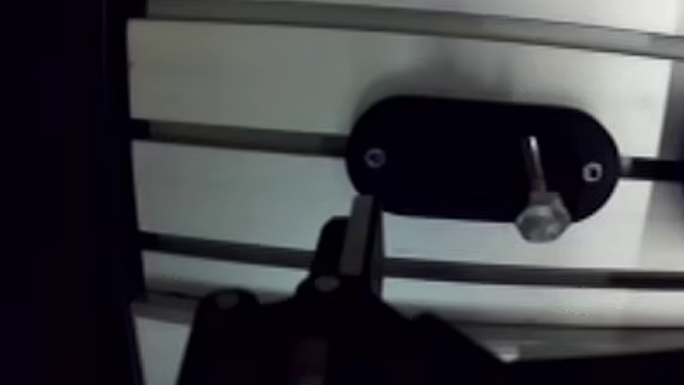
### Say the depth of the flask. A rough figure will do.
not found

### Check whether the black oval holder at (444, 160) measures more than 86 mm from side to side. (Y/N)
N

### Guess how far the silver hex-head bolt is from the lens. A rough figure will do.
about 217 mm

